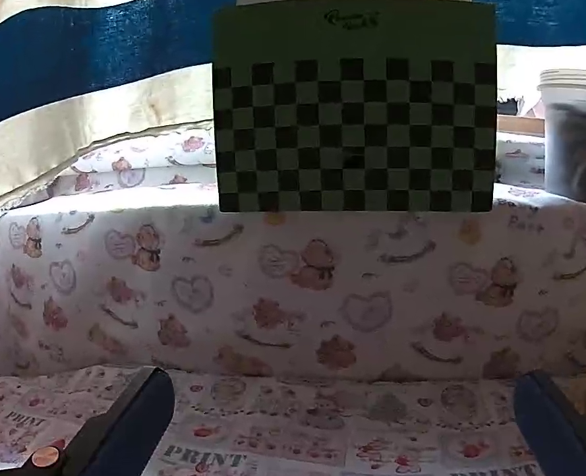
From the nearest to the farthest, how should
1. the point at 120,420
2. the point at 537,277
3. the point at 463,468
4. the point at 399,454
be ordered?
1. the point at 120,420
2. the point at 463,468
3. the point at 399,454
4. the point at 537,277

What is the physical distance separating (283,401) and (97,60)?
283mm

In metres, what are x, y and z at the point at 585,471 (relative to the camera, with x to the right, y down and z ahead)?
(0.057, 0.047, 0.055)

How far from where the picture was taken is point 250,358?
309 millimetres

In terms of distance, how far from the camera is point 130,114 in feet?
0.899

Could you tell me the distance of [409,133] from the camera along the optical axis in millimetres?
224

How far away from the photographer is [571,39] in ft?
0.818

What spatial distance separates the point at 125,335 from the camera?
32.8 cm

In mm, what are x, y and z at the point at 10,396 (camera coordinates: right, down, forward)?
(-266, 139, 286)

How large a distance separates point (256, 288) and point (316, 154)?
109mm

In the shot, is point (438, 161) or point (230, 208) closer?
point (438, 161)

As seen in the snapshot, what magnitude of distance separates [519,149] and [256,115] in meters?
0.251

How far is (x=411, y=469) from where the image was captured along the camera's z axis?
203 mm

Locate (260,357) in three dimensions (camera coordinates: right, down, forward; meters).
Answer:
(-0.027, 0.092, 0.307)

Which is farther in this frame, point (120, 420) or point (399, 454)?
point (399, 454)

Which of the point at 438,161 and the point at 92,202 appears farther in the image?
the point at 92,202

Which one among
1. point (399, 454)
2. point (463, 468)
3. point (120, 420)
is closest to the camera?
point (120, 420)

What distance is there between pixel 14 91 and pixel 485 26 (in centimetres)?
28.0

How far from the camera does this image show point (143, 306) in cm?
31.6

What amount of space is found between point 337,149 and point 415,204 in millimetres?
57

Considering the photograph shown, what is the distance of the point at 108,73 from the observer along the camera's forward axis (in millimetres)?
259

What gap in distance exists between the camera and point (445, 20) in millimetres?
199

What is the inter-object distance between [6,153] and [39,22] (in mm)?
83
